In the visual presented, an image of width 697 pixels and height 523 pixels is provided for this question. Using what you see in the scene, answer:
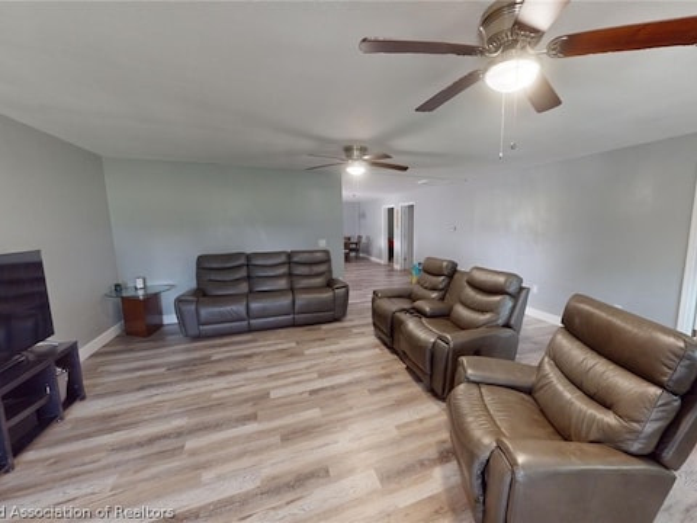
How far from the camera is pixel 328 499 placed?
164 centimetres

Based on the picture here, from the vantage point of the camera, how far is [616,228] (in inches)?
125

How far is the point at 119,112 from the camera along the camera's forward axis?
2.69 meters

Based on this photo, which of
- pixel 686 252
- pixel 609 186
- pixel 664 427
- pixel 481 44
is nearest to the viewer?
pixel 664 427

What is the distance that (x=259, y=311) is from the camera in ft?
13.3

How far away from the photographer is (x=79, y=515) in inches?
68.9

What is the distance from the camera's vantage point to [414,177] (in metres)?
5.76

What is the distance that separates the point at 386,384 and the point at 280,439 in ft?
3.12

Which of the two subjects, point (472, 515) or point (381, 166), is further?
point (381, 166)

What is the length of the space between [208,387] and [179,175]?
9.88 ft

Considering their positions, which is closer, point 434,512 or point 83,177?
point 434,512

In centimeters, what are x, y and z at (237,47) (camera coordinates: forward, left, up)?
(165, 52, 105)

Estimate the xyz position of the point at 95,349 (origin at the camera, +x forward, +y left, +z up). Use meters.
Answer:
(3.77, 2.58, -0.92)

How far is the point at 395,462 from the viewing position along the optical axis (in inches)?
71.8

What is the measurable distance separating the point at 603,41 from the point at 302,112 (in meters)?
1.96

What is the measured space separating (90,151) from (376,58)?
3841 millimetres

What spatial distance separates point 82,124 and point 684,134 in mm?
5370

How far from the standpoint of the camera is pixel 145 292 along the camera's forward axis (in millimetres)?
4233

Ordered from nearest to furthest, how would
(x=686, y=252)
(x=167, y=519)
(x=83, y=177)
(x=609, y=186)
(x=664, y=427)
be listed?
(x=664, y=427) → (x=167, y=519) → (x=686, y=252) → (x=609, y=186) → (x=83, y=177)

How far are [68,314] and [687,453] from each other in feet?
14.9

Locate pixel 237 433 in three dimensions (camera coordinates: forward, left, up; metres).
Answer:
(2.22, 0.70, -1.14)

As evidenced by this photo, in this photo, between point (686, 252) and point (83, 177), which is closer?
point (686, 252)

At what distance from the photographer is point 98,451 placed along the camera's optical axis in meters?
2.18
